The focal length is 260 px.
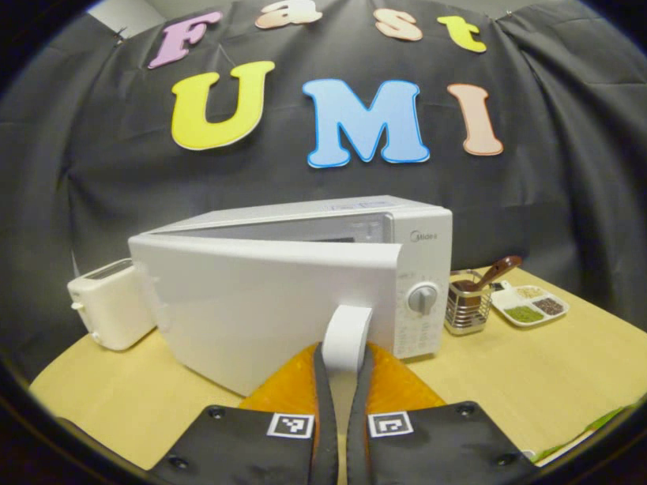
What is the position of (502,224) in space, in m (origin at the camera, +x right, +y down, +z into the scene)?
(0.613, -0.062, 0.708)

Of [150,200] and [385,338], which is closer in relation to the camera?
[385,338]

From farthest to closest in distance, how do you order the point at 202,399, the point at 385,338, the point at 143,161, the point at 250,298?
the point at 143,161, the point at 202,399, the point at 250,298, the point at 385,338

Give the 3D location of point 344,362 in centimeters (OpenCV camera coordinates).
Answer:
(0.9, 6.9, 11.5)

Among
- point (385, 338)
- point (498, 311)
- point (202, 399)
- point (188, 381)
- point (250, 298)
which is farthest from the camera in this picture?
point (498, 311)

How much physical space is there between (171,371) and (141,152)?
72.2 centimetres

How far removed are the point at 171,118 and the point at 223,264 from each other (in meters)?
0.755

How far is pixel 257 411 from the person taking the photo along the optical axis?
0.233 ft

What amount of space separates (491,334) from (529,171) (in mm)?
738

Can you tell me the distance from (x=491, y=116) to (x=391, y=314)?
972 millimetres

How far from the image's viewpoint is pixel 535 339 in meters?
0.324

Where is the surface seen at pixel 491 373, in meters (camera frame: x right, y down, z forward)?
(0.264, 0.246, 0.287)

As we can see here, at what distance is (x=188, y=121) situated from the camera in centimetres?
61.6

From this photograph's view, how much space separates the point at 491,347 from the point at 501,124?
0.864 metres

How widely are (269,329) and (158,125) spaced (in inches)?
32.50

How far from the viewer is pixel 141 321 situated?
1.484 ft

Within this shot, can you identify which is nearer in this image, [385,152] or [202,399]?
[202,399]

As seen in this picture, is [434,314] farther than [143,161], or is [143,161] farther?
[143,161]

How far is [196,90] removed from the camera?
602 millimetres

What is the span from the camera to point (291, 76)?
2.051 ft

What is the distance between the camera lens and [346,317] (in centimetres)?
13.1

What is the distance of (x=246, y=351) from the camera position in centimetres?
19.2

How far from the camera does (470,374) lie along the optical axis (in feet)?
0.991
